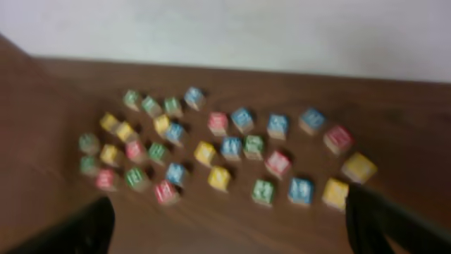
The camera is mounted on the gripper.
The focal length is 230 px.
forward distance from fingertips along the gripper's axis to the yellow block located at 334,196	19.5 cm
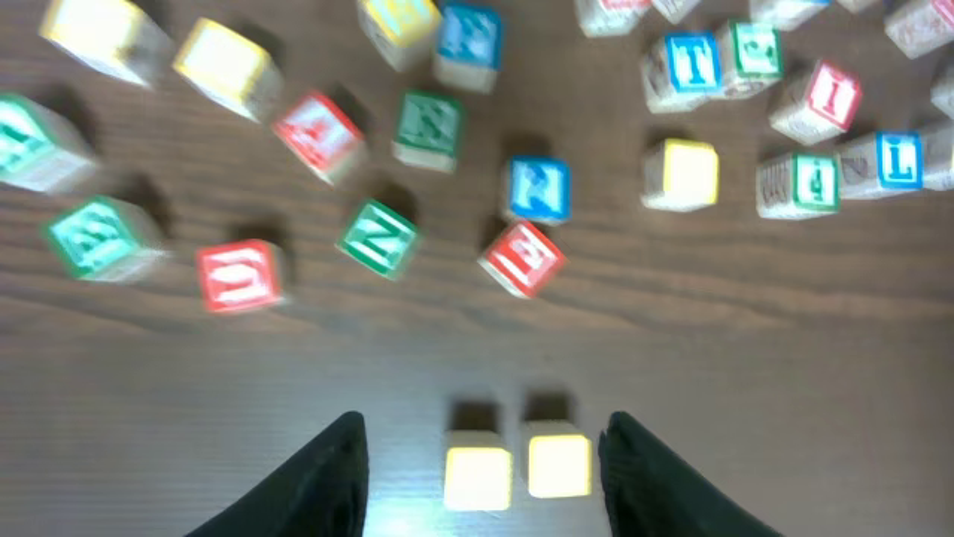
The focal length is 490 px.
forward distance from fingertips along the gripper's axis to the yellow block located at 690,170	19.2 cm
